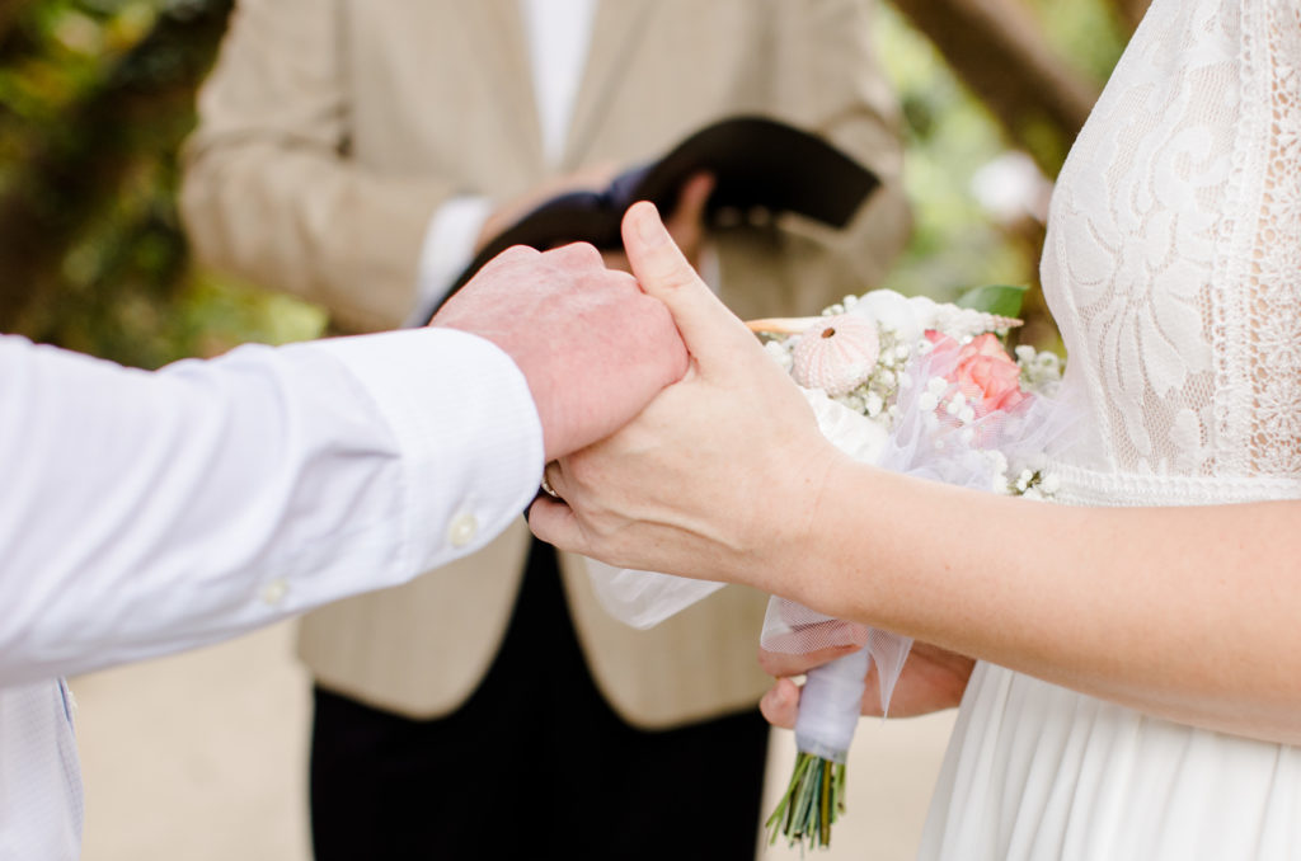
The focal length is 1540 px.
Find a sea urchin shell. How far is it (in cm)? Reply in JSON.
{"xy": [836, 354], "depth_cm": 73.8}
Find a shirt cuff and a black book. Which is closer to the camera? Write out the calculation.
Shirt cuff: at (451, 434), depth: about 62.5 cm
Black book: at (736, 172), depth: about 105.1 cm
Comparison: 62.5 < 105.1
Answer: shirt cuff
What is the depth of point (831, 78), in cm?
121.0
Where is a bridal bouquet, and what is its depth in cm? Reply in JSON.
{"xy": [886, 424], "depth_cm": 74.8}
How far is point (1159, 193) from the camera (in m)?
0.673
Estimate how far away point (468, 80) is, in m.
1.165
